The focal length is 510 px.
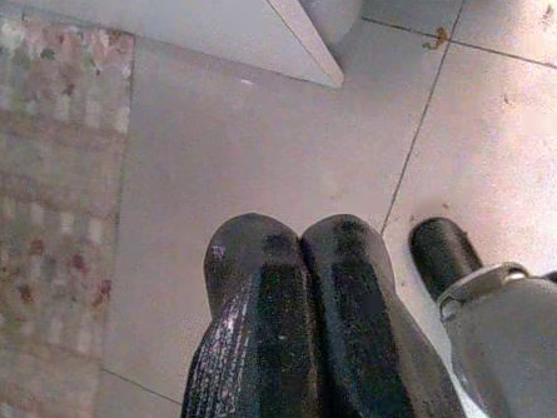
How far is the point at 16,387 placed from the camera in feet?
2.624

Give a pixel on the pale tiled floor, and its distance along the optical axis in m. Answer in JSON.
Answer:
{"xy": [274, 153], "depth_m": 0.652}

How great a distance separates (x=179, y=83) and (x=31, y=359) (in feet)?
1.610

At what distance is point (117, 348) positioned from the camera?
0.747 m

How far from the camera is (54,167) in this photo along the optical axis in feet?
2.411

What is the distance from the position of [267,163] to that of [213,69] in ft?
0.458

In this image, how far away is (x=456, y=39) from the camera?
591mm

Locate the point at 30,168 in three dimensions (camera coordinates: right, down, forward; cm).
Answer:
(-36.7, -6.0, 74.5)

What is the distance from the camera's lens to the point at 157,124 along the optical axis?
0.688 m

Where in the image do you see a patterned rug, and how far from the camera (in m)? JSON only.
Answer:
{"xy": [0, 202], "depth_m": 0.764}

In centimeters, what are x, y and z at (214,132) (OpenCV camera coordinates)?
(-8.5, -10.1, 66.9)

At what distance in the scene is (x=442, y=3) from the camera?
0.589 meters

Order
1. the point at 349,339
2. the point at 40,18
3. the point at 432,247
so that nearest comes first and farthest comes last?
the point at 349,339, the point at 432,247, the point at 40,18

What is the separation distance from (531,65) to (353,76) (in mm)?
197

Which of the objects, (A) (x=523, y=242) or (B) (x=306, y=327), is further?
(A) (x=523, y=242)

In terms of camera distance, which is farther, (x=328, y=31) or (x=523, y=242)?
(x=523, y=242)

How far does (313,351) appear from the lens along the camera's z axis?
6.2 cm

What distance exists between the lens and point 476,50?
0.589 meters

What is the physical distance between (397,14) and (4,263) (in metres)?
0.667
